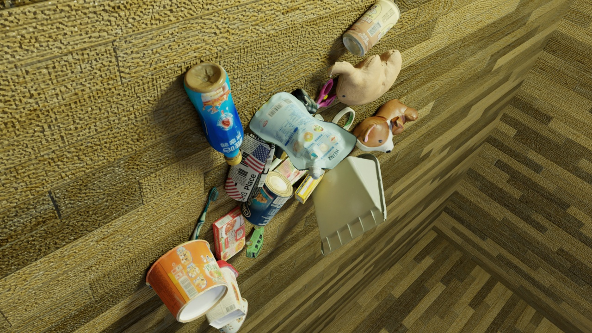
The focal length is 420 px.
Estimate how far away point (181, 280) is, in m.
0.836
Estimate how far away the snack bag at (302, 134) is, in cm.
77.4
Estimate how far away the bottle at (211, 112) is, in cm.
69.5
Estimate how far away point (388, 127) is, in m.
1.111
